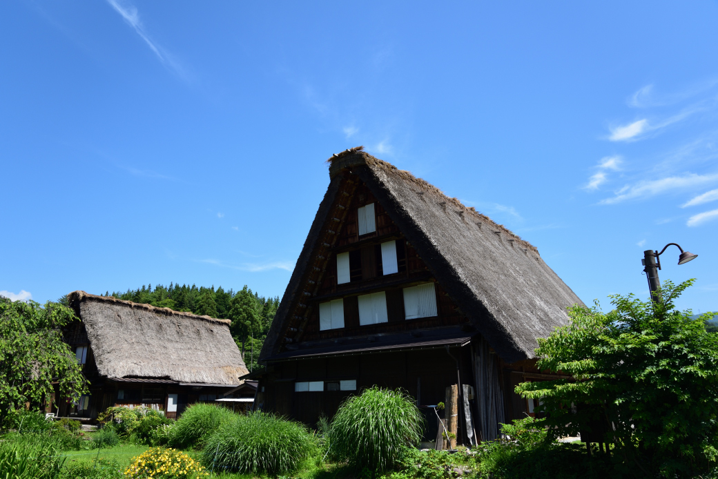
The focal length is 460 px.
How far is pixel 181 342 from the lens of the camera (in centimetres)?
3325

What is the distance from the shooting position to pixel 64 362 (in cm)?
1788

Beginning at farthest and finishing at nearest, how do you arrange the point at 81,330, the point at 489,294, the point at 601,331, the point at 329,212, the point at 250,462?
the point at 81,330 → the point at 329,212 → the point at 489,294 → the point at 250,462 → the point at 601,331

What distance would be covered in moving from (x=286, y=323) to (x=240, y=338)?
48.7 meters

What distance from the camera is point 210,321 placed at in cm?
3828

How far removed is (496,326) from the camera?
525 inches

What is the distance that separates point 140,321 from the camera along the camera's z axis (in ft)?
104

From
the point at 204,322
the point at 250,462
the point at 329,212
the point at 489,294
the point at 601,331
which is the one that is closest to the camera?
the point at 601,331

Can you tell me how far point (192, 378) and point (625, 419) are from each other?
27.9 meters

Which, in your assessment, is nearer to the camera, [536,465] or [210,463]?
[536,465]

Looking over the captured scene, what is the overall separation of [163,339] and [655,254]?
101 ft

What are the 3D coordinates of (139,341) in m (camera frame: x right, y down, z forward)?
(-14.38, 6.73, 29.94)

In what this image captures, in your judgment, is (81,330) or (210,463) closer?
(210,463)

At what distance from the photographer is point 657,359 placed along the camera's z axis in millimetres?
7809

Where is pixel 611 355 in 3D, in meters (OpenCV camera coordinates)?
(4.61, 2.13, 8.34)

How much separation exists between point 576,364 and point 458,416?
243 inches

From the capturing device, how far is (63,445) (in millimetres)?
14867

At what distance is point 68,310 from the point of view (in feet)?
59.1

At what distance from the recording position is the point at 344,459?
10.8m

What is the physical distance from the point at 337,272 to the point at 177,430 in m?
8.25

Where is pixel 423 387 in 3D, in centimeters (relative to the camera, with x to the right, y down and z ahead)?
(212, 485, 1495)

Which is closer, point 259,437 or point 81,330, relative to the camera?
point 259,437

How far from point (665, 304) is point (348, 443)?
7.11m
